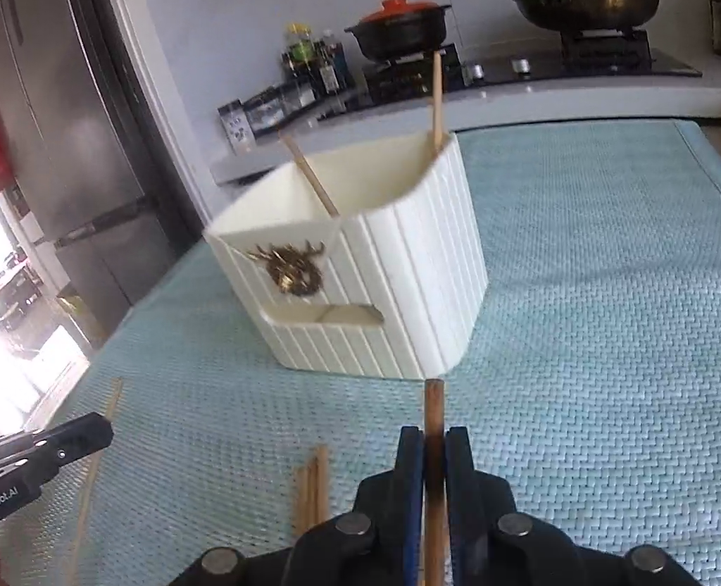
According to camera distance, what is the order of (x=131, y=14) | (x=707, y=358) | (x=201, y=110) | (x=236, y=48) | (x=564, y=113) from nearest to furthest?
(x=707, y=358) < (x=564, y=113) < (x=131, y=14) < (x=201, y=110) < (x=236, y=48)

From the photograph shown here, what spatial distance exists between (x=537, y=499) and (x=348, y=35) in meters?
1.315

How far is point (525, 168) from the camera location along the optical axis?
19.25 inches

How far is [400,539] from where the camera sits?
0.238 feet

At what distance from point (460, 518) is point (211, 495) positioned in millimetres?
238

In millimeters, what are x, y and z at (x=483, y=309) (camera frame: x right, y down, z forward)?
(91, 12, 314)

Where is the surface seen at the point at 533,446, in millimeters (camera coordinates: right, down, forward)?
(91, 82, 208)

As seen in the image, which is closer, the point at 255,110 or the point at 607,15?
the point at 607,15

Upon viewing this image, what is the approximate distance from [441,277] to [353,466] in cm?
12.3

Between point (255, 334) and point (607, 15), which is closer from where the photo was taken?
point (255, 334)

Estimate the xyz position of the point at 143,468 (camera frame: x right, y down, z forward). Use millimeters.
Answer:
(-184, 137, 303)

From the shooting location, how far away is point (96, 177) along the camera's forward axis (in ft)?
3.294

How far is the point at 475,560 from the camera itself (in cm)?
6.5

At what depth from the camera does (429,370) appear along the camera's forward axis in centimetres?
27.0

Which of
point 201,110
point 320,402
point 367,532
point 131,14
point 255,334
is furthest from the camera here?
point 201,110

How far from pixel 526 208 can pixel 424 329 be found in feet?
0.767

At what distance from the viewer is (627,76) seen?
0.562m

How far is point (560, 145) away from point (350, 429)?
47.1 centimetres

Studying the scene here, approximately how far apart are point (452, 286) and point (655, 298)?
0.483ft

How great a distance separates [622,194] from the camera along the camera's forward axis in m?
0.380

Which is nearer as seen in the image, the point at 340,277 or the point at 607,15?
the point at 340,277

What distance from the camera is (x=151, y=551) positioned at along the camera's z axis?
0.233 metres

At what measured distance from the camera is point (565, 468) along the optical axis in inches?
7.47
